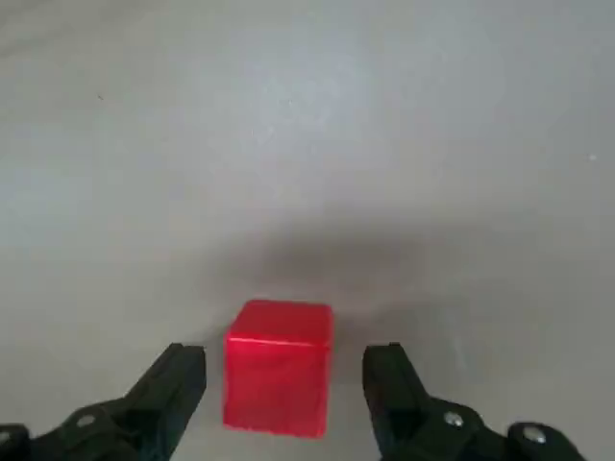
A string stretched from the surface at (x=100, y=389) to the red cube @ (x=277, y=370) would measure 13.7cm.
A string stretched from the surface at (x=345, y=283) to the surface at (x=524, y=106) would measure 13.1cm.
A string stretched from the surface at (x=35, y=227) to the surface at (x=296, y=439) would measure 19.9cm.
